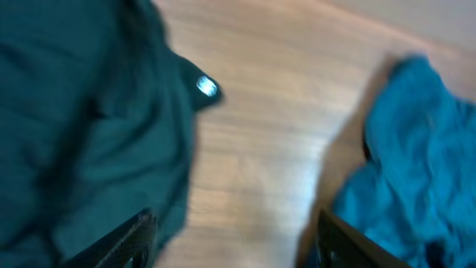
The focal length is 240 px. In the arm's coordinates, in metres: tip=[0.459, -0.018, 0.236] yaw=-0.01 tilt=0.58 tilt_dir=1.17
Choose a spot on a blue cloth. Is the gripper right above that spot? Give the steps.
Blue cloth: at (405, 200)
Spot straight below the gripper: (194, 171)
Error right in the picture ≈ 0.305 m
Error up in the picture ≈ -0.042 m
Picture right, in the arm's axes = (cos(yaw), sin(yaw)) = (cos(-0.01), sin(-0.01)) = (1.000, -0.010)
Picture up, in the arm's axes = (-sin(yaw), cos(yaw)) = (0.010, 1.000)
Move = error right × picture right + error up × picture up = 0.305 × (1.000, -0.010) + (-0.042) × (0.010, 1.000) = (0.305, -0.045) m
Target = tip + move = (0.459, -0.018) + (0.305, -0.045) = (0.764, -0.063) m
Distance to move = √(0.305² + (-0.045)²) = 0.308 m
Lined up (within 0.02 m)? 0.308 ≥ 0.02, so no
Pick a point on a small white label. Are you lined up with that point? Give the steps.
Small white label: at (205, 85)
Spot straight below the gripper: (194, 171)
Error right in the picture ≈ 0.012 m
Error up in the picture ≈ 0.117 m
Picture right, in the arm's axes = (cos(yaw), sin(yaw)) = (cos(-0.01), sin(-0.01)) = (1.000, -0.010)
Picture up, in the arm's axes = (-sin(yaw), cos(yaw)) = (0.010, 1.000)
Move = error right × picture right + error up × picture up = 0.012 × (1.000, -0.010) + 0.117 × (0.010, 1.000) = (0.013, 0.117) m
Target = tip + move = (0.459, -0.018) + (0.013, 0.117) = (0.472, 0.099) m
Distance to move = √(0.013² + 0.117²) = 0.118 m
Lined up (within 0.02 m)? 0.118 ≥ 0.02, so no
